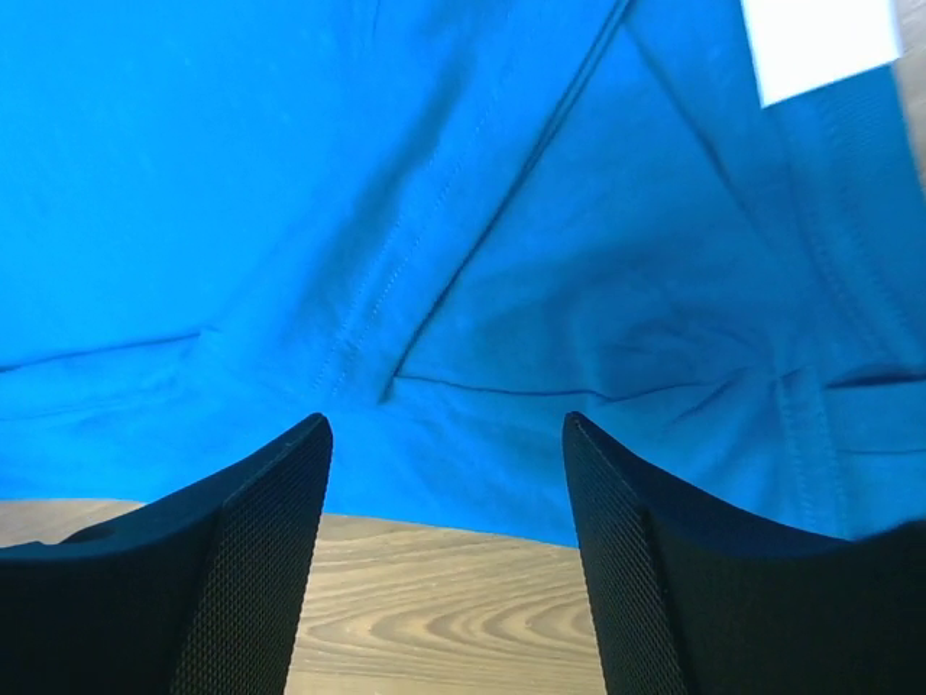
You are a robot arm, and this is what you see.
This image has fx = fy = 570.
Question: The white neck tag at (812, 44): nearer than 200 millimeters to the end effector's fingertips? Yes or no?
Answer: yes

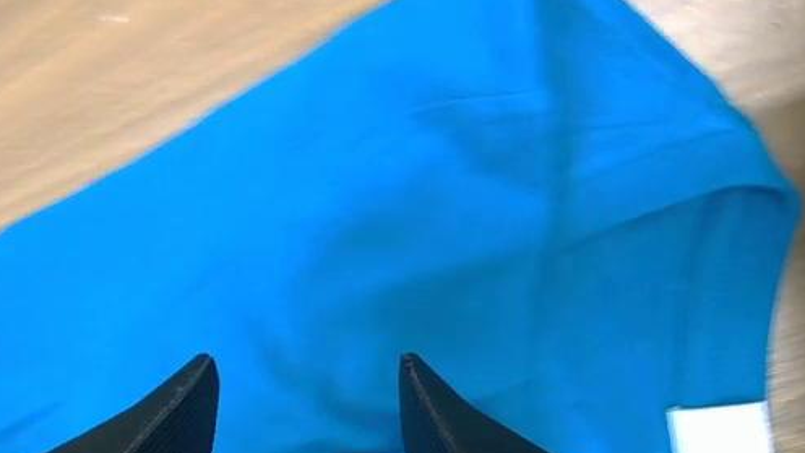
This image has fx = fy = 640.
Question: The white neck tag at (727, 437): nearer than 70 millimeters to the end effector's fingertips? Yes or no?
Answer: no

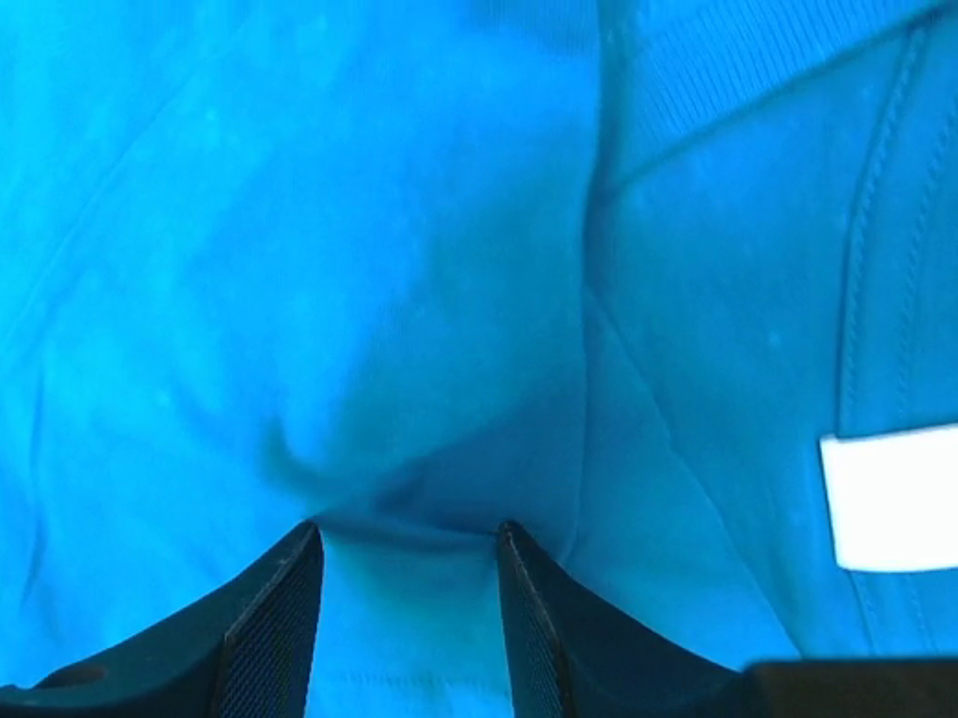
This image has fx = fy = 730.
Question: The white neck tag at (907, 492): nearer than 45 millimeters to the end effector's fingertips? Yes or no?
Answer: no

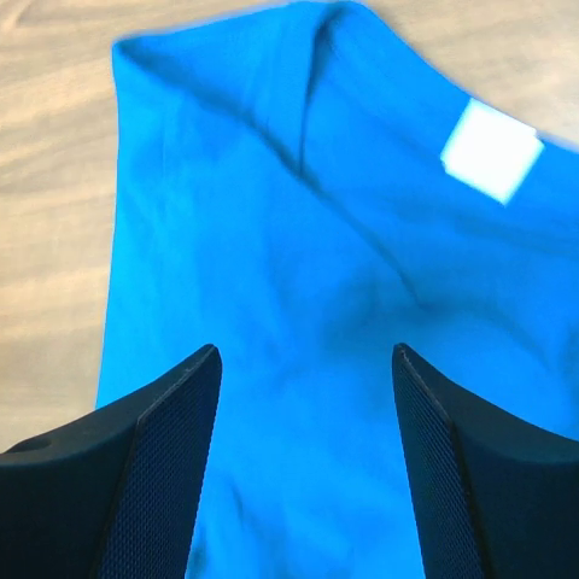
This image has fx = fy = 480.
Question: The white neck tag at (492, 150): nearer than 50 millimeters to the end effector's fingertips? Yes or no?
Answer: no

